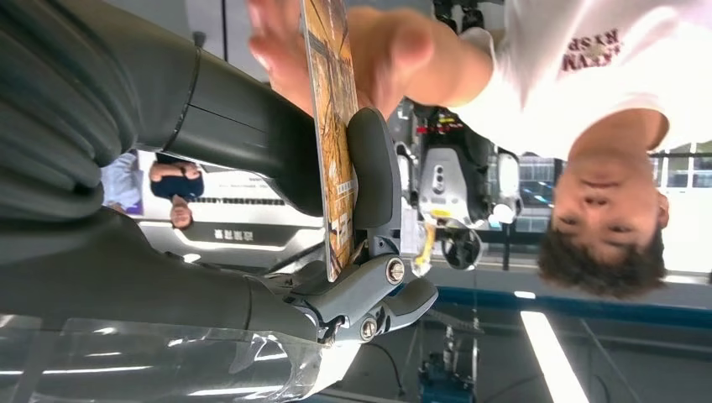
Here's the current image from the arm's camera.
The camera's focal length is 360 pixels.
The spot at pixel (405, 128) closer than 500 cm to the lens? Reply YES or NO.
YES
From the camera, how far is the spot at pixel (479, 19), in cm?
Estimated at 161.6 cm.
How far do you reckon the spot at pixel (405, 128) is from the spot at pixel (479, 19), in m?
I'd say 0.583 m.
